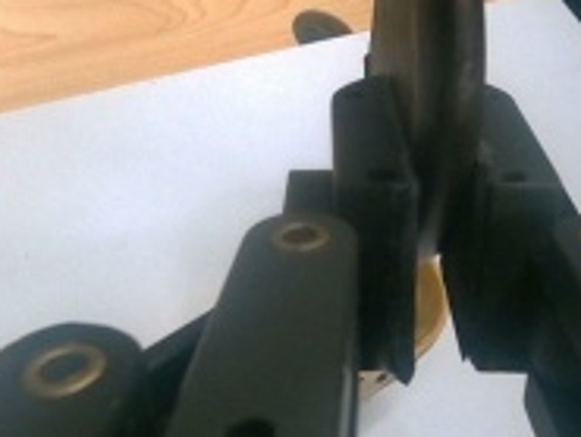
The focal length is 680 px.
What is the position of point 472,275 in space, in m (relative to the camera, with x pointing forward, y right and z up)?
(0.089, 0.024, -0.008)

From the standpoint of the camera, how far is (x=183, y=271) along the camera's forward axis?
319mm

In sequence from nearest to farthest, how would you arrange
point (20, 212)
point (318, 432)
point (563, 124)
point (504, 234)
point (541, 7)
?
point (318, 432), point (504, 234), point (20, 212), point (563, 124), point (541, 7)

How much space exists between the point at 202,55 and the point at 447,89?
1.141 ft

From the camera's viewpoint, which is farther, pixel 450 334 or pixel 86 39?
pixel 86 39

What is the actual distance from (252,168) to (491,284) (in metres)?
0.281

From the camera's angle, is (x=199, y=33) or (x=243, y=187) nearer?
(x=243, y=187)

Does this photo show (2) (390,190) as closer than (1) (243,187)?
Yes

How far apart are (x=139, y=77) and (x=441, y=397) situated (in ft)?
0.778

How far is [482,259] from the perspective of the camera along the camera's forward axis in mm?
86

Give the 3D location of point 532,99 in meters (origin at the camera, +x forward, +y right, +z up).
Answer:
(0.485, 0.179, 0.088)

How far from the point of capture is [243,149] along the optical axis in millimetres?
365

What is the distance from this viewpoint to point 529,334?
0.086 m

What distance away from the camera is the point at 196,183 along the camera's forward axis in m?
0.344

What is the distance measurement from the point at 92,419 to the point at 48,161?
282 mm

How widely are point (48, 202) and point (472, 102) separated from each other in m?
0.260

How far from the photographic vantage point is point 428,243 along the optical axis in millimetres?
95

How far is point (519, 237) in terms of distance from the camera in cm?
8.4

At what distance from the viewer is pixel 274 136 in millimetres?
377

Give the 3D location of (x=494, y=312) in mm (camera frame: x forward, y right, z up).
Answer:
(87, 27, -12)

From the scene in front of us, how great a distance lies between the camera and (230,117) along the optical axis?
373 mm

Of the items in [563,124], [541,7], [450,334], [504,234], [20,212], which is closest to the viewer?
[504,234]

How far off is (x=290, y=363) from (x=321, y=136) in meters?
0.335
